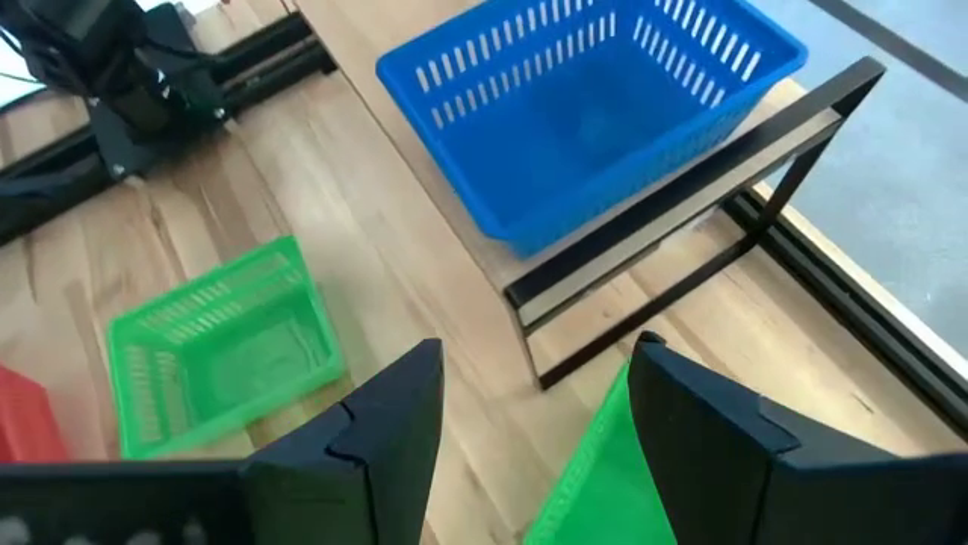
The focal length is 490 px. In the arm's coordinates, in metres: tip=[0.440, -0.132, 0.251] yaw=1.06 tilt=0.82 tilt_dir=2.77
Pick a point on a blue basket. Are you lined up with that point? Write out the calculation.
Blue basket: pixel (566, 97)
Spot straight below the gripper: (563, 463)
Gap right in the image: about 0.014 m
Gap up in the image: about 0.181 m
Image right, in the arm's axes = (cos(yaw), sin(yaw)) = (cos(1.06), sin(1.06)) = (0.489, 0.872)
Image up, in the arm's axes = (-sin(yaw), cos(yaw)) = (-0.872, 0.489)
Move = gap right * image right + gap up * image up = 0.014 * (0.489, 0.872) + 0.181 * (-0.872, 0.489) = (-0.151, 0.101) m
New position = tip + move = (0.440, -0.132) + (-0.151, 0.101) = (0.289, -0.031) m
Length of the move = sqrt((-0.151)^2 + 0.101^2) = 0.182 m
Lined up (within 0.02 m)? 0.182 >= 0.02, so no
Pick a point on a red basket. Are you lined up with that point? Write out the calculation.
Red basket: pixel (32, 444)
Spot straight below the gripper: (563, 463)
Gap right in the image: about -0.386 m
Gap up in the image: about 0.012 m
Image right, in the arm's axes = (cos(yaw), sin(yaw)) = (cos(1.06), sin(1.06)) = (0.489, 0.872)
Image up, in the arm's axes = (-sin(yaw), cos(yaw)) = (-0.872, 0.489)
Move = gap right * image right + gap up * image up = -0.386 * (0.489, 0.872) + 0.012 * (-0.872, 0.489) = (-0.199, -0.331) m
New position = tip + move = (0.440, -0.132) + (-0.199, -0.331) = (0.241, -0.463) m
Length of the move = sqrt((-0.199)^2 + (-0.331)^2) = 0.386 m
Lined up (within 0.02 m)? 0.386 >= 0.02, so no
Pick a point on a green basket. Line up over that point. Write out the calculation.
Green basket: pixel (227, 348)
Spot straight below the gripper: (563, 463)
Gap right in the image: about -0.271 m
Gap up in the image: about 0.089 m
Image right, in the arm's axes = (cos(yaw), sin(yaw)) = (cos(1.06), sin(1.06)) = (0.489, 0.872)
Image up, in the arm's axes = (-sin(yaw), cos(yaw)) = (-0.872, 0.489)
Move = gap right * image right + gap up * image up = -0.271 * (0.489, 0.872) + 0.089 * (-0.872, 0.489) = (-0.210, -0.193) m
New position = tip + move = (0.440, -0.132) + (-0.210, -0.193) = (0.230, -0.325) m
Length of the move = sqrt((-0.210)^2 + (-0.193)^2) = 0.285 m
Lined up before the move (within 0.02 m)? 0.285 >= 0.02, so no
